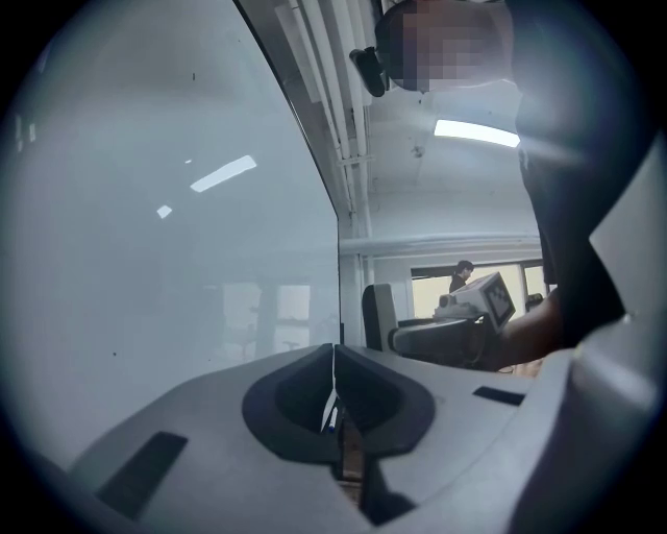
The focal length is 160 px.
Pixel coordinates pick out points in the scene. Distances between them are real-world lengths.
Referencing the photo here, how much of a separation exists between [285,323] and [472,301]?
283 millimetres

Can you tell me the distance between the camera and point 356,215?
2480mm

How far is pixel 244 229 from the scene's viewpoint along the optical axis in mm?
177

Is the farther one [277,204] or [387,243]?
[387,243]

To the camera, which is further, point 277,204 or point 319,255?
point 319,255

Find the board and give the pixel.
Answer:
(155,262)

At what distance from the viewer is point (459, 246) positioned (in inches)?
79.23

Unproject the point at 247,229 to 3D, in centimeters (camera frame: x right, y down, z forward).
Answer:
(-10.9, -4.7, 18.2)

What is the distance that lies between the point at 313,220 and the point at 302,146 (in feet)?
0.727

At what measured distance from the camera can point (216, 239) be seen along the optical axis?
135 mm

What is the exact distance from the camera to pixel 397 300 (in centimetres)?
232.6

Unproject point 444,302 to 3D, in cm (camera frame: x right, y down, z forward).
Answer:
(16.8, 5.5, 20.8)

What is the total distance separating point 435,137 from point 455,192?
4.129ft

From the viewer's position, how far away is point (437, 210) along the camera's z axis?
2371 millimetres

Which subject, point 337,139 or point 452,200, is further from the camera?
point 452,200

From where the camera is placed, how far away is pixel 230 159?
0.479ft

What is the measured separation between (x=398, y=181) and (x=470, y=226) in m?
1.518

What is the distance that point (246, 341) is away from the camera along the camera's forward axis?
162mm
